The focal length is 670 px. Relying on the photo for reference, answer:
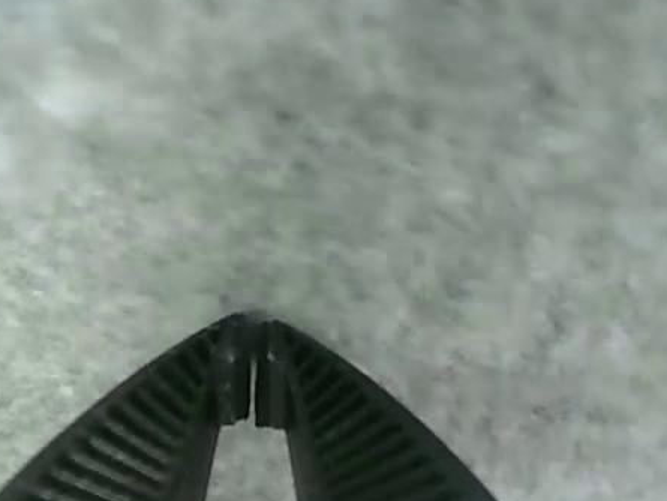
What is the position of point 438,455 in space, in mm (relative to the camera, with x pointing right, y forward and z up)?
(14, 94, -28)

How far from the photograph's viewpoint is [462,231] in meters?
0.110

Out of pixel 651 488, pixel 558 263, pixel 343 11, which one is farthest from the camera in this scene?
pixel 651 488

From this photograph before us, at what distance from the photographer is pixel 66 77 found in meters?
0.097

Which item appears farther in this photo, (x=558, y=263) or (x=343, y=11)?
(x=558, y=263)

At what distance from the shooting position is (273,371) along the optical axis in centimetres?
11.1

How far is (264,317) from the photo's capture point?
11.9 cm

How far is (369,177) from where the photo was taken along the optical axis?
0.105m

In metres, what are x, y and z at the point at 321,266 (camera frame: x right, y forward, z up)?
(-0.002, 0.114, -0.003)

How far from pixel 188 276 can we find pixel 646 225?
75 mm

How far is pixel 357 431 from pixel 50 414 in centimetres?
6.5

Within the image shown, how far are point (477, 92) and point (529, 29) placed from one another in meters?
0.011

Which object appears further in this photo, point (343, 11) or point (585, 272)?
point (585, 272)

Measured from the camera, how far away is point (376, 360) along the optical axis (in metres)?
0.125

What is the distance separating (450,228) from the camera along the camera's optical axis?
0.359 feet

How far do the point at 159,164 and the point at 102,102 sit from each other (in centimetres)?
1.2

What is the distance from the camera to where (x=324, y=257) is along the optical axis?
0.113 metres

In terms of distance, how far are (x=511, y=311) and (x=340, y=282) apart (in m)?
0.030

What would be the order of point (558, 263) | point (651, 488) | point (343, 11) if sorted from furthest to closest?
point (651, 488) > point (558, 263) > point (343, 11)

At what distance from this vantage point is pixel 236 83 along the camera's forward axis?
97 mm

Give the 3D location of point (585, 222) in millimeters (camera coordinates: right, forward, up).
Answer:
(40, 108, 4)

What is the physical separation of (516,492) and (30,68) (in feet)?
0.397
